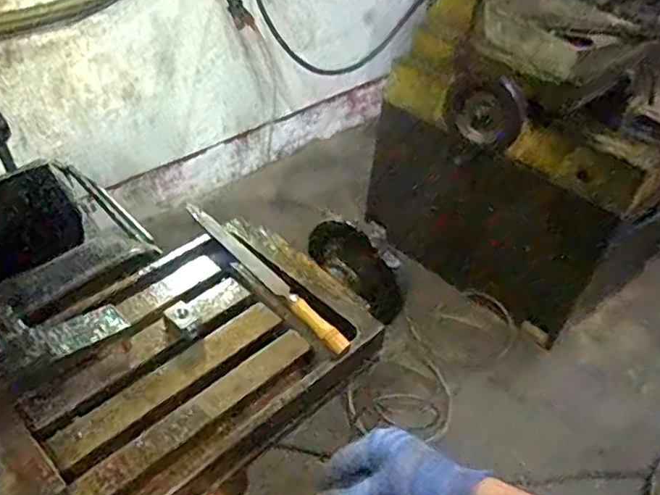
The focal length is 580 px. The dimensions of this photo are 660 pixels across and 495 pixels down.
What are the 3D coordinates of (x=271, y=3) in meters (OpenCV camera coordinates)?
(-0.204, -0.817, 1.981)

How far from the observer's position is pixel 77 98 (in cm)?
161.3

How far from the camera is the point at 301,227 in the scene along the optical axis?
7.555 feet

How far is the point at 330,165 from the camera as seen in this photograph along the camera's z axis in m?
2.235

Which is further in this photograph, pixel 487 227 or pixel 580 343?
pixel 580 343

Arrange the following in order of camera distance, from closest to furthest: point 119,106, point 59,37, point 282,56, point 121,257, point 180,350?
point 180,350 < point 121,257 < point 59,37 < point 119,106 < point 282,56

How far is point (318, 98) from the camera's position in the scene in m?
2.301

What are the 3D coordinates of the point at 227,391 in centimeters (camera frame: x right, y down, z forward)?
(-9.7, 13.6, 53.4)

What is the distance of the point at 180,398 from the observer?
0.521 metres

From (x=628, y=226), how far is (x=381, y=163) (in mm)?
718

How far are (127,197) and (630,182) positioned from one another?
145.6cm

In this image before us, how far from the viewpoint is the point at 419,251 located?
202.8 cm

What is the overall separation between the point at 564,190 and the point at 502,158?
18.6 centimetres

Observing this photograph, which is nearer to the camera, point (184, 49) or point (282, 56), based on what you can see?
point (184, 49)

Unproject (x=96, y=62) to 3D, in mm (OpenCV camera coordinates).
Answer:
(-664, -524, 1607)

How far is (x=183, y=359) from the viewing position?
0.552 meters

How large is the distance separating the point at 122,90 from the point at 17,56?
1.080ft

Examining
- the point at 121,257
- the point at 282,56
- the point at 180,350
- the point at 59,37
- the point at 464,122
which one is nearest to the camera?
the point at 180,350

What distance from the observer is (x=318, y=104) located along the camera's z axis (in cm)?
234.7

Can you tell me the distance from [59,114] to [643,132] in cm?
146.7

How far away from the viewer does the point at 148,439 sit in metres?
0.479

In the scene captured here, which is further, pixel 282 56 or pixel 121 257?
pixel 282 56

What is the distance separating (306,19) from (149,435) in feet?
6.203
